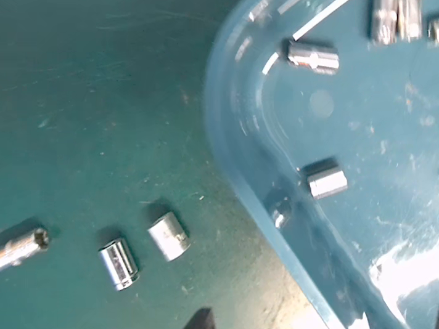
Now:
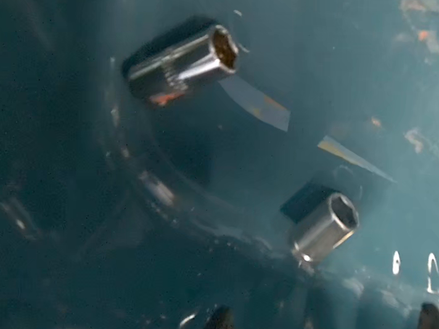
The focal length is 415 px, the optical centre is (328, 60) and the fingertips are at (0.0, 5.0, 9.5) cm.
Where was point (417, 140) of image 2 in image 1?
[384, 147]
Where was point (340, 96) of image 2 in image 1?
[363, 108]
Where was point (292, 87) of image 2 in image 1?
[343, 94]
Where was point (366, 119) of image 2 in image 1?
[368, 125]
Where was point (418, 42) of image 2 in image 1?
[405, 103]
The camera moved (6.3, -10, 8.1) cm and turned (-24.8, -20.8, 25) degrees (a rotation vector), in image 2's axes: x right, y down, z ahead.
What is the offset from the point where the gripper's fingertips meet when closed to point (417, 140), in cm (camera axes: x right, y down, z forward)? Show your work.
In image 1: (384, 147)
Lens distortion: small
Without the rotation = (384, 147) rotated by (24.8, 20.8, -25) degrees = (549, -107)
Shift in y = -107 − 140 = -247 px
Pixels from centre = -107 − 60 = -167 px
Depth = (focal length × move down − pixels from centre × move ahead) / shift = (415 × (-10) − (-167) × 8.1) / (-247) = (-4150 − (-1352.7)) / (-247) = -2797.3 / (-247) = 11.3 cm
Right of the camera ≈ 2.4 cm
Down from the camera ≈ 2.0 cm
Offset = (right, down, depth) − fingertips = (2.4, 2.0, 11.3) − (0.0, 5.0, 9.5) = (2.4, -3.0, 1.8) cm
Would the fingertips close on that exact spot? no
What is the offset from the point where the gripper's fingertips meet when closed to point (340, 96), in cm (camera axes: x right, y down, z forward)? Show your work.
In image 1: (363, 108)
Lens distortion: small
Without the rotation = (363, 108) rotated by (24.8, 20.8, -25) degrees = (508, -138)
Shift in y = -138 − 96 = -234 px
Pixels from centre = -138 − 60 = -198 px
Depth = (focal length × move down − pixels from centre × move ahead) / shift = (415 × (-10) − (-198) × 8.1) / (-234) = (-4150 − (-1603.8)) / (-234) = -2546.2 / (-234) = 10.9 cm
Right of the camera = (x − centre x) × depth / focal length = (340 − 328) × 10.9 / 415 = 0.3 cm
Down from the camera = (y − centre y) × depth / focal length = (96 − 60) × 10.9 / 415 = 0.9 cm
Offset = (right, down, depth) − fingertips = (0.3, 0.9, 10.9) − (0.0, 5.0, 9.5) = (0.3, -4.1, 1.4) cm
Would the fingertips close on that exact spot? no
